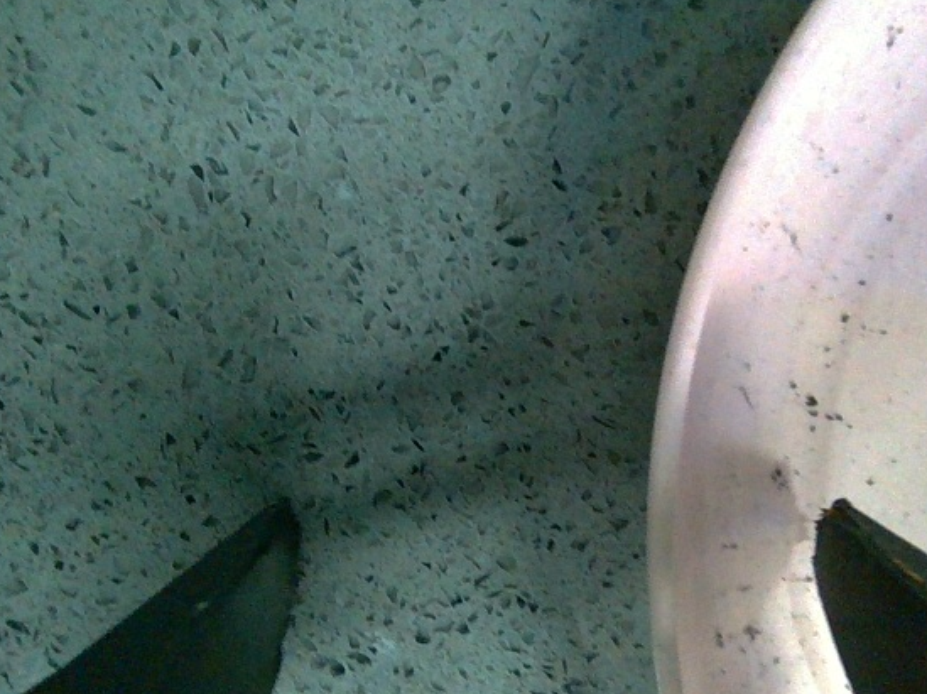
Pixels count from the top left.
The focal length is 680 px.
In the tool frame, the up-or-down offset from the tool line to the cream-beige plate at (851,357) is 0.019 m up.
With respect to the fingers, the cream-beige plate is located on the right.
For the fingertips to be even with the cream-beige plate, the arm must advance 0.018 m.
